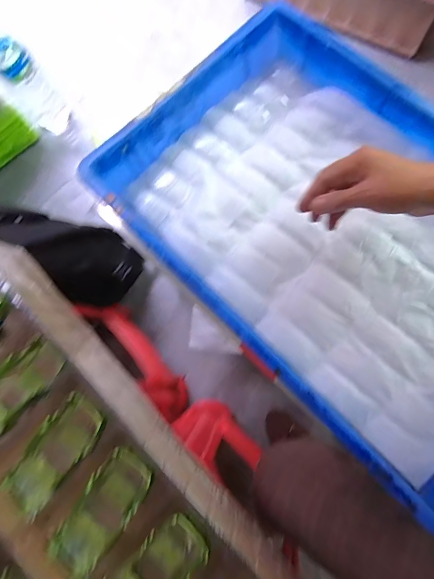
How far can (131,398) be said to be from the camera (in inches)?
15.44

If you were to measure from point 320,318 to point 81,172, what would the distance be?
339mm

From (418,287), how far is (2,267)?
1.654 ft

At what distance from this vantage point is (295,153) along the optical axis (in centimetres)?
44.8

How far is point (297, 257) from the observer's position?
0.416 m

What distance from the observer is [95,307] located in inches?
31.58

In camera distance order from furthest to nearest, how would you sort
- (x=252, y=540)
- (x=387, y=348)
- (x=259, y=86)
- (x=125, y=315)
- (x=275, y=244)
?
(x=125, y=315) > (x=259, y=86) > (x=275, y=244) > (x=387, y=348) > (x=252, y=540)

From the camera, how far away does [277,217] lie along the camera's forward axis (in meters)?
0.433

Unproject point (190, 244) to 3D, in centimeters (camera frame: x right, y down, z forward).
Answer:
(-3.3, -5.9, 43.5)

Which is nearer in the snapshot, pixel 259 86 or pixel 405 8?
pixel 259 86

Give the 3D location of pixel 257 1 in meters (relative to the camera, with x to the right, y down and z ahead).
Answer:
(0.142, -0.999, 1.138)

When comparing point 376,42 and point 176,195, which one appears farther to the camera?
point 376,42

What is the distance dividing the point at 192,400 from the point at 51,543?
20.32 inches

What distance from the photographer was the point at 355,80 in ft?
1.384

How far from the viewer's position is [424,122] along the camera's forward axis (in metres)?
0.392

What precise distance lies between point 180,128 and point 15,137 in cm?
94.7

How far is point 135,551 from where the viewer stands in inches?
13.36

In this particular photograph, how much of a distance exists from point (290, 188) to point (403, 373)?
10.47 inches

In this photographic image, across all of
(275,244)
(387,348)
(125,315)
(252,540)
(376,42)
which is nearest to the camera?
(252,540)

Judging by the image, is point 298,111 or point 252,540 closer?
point 252,540

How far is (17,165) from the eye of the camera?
1.187 metres

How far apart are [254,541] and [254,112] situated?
20.82 inches

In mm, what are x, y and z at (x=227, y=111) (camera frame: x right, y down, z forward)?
(16, -256, 476)
